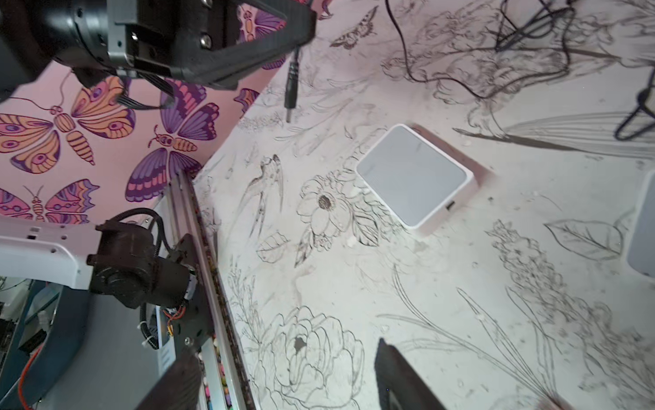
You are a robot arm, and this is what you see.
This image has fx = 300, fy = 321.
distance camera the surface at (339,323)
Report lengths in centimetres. 30.1 centimetres.
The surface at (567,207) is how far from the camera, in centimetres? 24.5 centimetres.
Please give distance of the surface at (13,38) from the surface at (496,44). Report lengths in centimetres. 41.6 centimetres.
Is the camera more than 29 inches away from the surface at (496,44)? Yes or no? No.
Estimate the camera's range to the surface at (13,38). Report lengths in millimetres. 165 millimetres.
